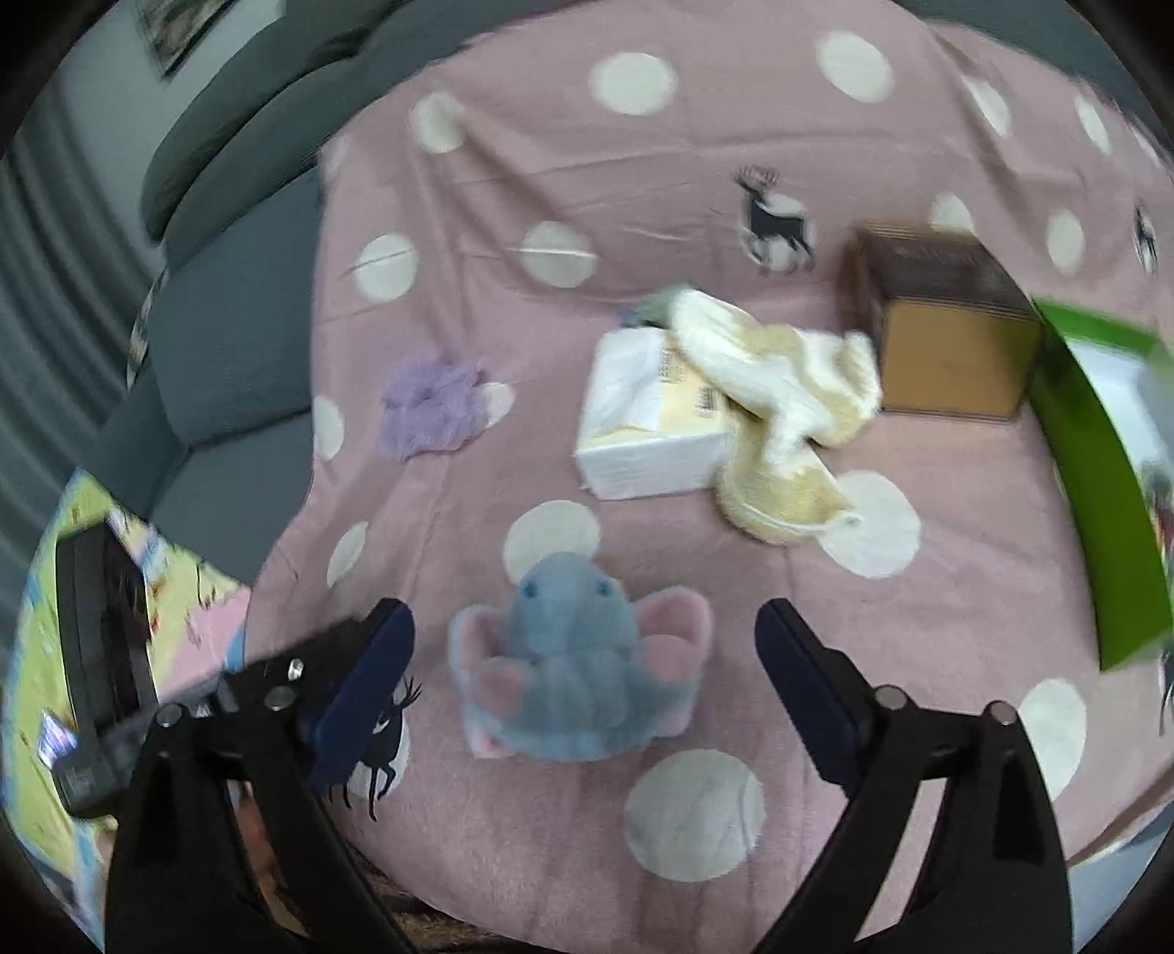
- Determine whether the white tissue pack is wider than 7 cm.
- Yes
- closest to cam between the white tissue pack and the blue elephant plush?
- The blue elephant plush
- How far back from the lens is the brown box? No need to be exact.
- 20 cm
